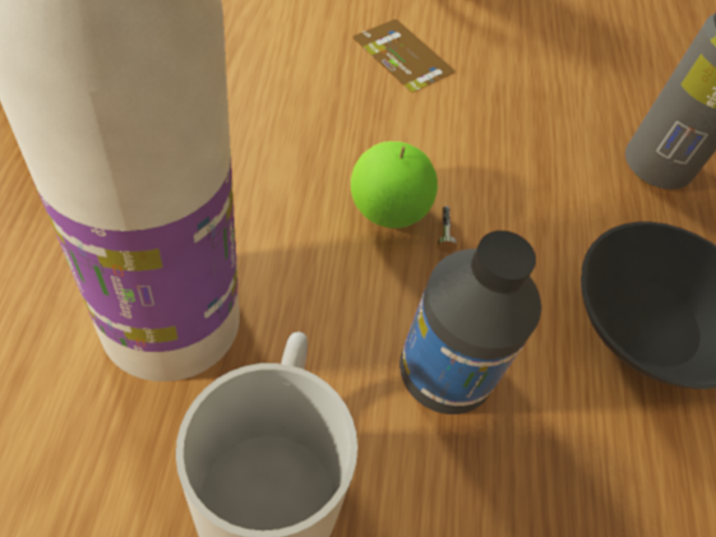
farther target (the card at (x=403, y=55), the jar at (x=707, y=92)): The card
the bowl at (x=674, y=306) → the jar at (x=707, y=92) length: 154 mm
farther from camera (the surface at (x=446, y=74) vs the bolt at (x=447, y=239)): The surface at (x=446, y=74)
the bowl at (x=674, y=306) camera depth: 493 mm
